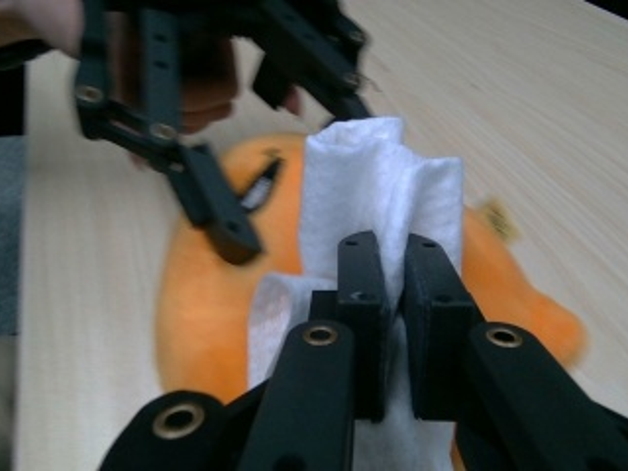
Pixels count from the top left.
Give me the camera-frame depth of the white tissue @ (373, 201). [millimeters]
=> 104 millimeters
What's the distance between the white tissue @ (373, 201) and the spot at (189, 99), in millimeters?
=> 126 millimeters
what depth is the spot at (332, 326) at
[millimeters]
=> 71 millimeters
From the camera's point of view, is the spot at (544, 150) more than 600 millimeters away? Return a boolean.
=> false
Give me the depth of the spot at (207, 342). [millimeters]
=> 112 millimeters
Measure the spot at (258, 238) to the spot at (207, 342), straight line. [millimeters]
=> 31 millimeters
